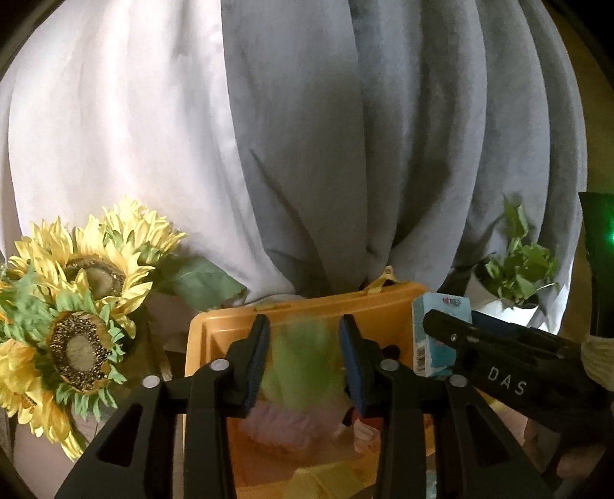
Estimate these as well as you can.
I wonder if the spot at pixel <248, 267> is further away from the camera than the spot at pixel <303, 432>.

yes

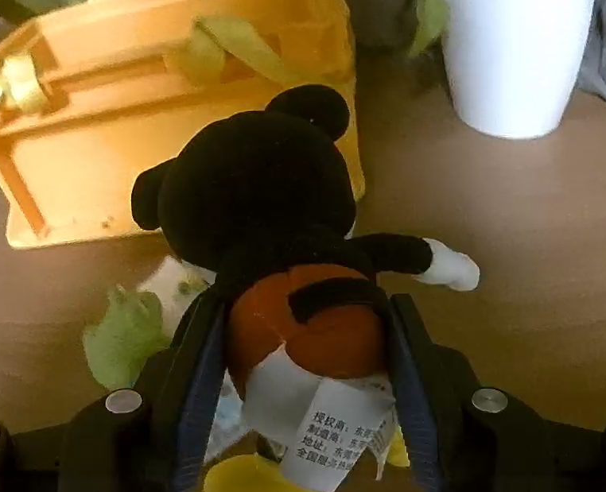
I wonder if the spot at pixel <151, 397> is further away from the camera than the spot at pixel <100, 193>.

no

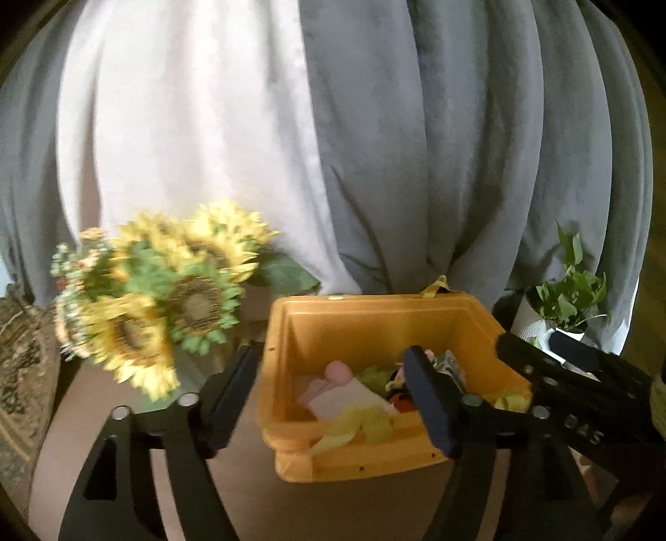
I wonder if the spot at pixel <279, 229> is further away from the camera than the spot at pixel <208, 228>.

yes

